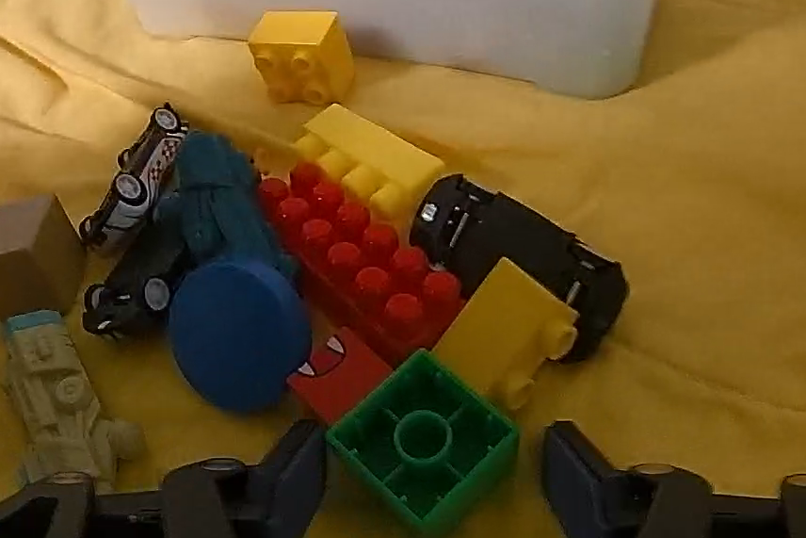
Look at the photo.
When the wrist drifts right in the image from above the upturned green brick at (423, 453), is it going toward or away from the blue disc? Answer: away from
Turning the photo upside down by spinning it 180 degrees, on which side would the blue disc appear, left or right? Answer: right
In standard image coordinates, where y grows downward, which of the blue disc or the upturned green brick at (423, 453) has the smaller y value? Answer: the blue disc
